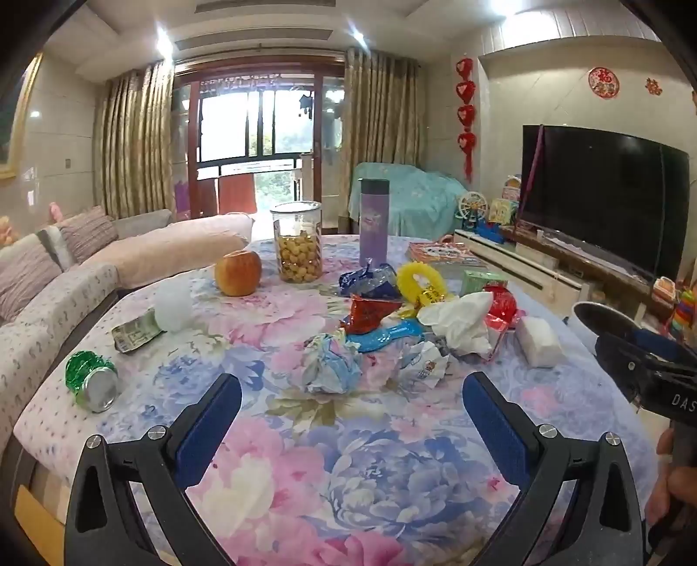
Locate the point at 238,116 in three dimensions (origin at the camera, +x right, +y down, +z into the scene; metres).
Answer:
(-1.397, -2.279, 2.685)

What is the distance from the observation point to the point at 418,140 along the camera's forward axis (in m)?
2.394

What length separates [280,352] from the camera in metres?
0.321

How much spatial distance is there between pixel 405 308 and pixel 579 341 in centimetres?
29.7

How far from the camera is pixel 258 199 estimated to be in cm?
330.3

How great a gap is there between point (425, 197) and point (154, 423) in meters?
2.046

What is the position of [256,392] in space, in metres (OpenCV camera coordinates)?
(-0.099, 0.103, 0.265)

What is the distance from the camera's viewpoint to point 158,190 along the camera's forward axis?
1.705 metres

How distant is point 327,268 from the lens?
57.5 centimetres

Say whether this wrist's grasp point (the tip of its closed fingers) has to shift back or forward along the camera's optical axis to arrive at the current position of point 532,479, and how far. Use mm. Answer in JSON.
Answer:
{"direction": "back", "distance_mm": 85}

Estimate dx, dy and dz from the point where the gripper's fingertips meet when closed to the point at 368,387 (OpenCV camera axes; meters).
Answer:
(0.021, 0.062, 0.143)

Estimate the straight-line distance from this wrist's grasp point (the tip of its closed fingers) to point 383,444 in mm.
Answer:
130

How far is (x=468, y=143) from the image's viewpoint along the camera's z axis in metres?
1.766

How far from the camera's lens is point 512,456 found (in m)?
0.061

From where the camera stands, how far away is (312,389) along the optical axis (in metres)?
0.257

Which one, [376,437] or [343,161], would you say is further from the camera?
[343,161]

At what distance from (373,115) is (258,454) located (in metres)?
2.687

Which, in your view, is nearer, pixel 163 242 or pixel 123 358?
pixel 123 358

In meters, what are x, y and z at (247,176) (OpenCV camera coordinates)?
(-1.328, -1.563, 3.121)

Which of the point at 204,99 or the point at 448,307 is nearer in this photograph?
the point at 448,307

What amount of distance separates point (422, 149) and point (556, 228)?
5.745 ft

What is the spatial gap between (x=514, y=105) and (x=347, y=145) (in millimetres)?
1500

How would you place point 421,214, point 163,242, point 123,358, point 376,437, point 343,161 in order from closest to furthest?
point 376,437
point 123,358
point 163,242
point 421,214
point 343,161

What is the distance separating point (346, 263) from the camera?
0.609 metres

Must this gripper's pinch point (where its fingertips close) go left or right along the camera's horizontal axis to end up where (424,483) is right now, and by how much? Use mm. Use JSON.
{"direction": "right", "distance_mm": 62}

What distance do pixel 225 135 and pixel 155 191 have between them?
5.197 ft

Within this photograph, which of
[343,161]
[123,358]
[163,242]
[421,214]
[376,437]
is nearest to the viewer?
[376,437]
